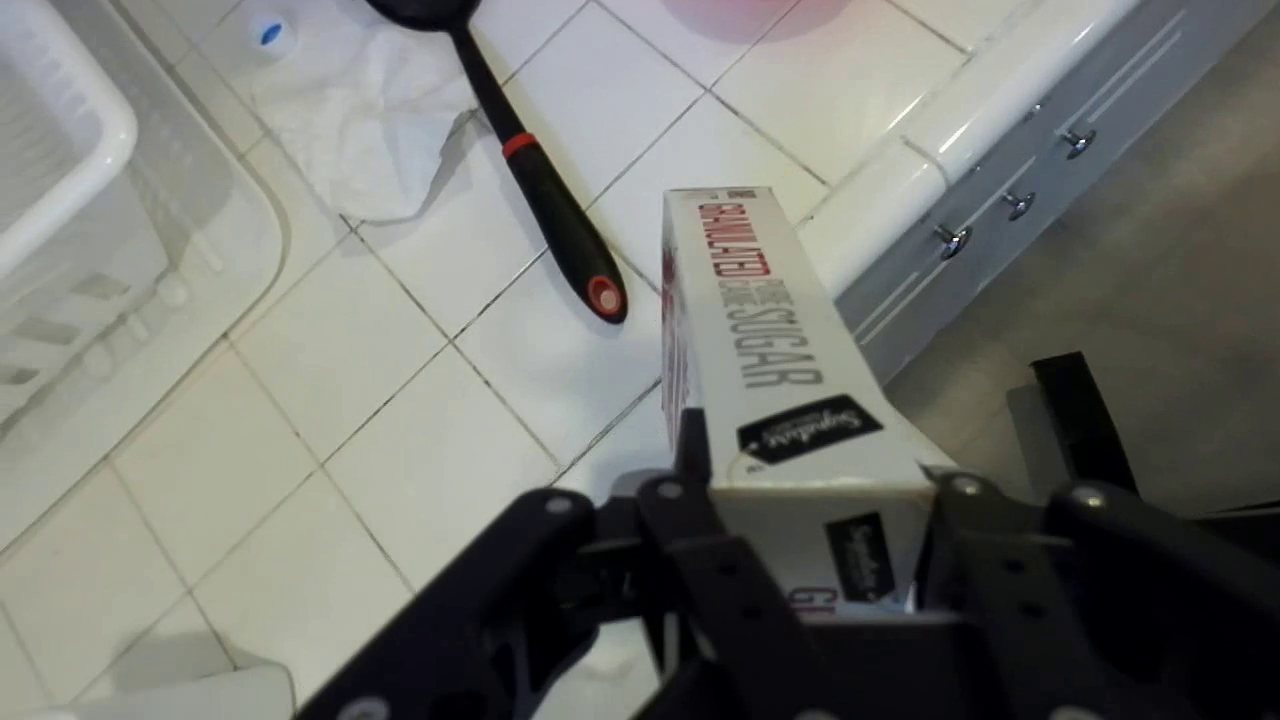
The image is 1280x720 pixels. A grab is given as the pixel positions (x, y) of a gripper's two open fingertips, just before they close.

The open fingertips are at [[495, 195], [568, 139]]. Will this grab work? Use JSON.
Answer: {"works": true}

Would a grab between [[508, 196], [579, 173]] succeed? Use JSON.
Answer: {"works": true}

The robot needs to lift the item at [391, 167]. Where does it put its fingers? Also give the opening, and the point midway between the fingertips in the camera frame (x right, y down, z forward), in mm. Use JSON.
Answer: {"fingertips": [[504, 190], [563, 149]], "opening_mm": 46, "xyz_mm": [-70, -124, 465]}

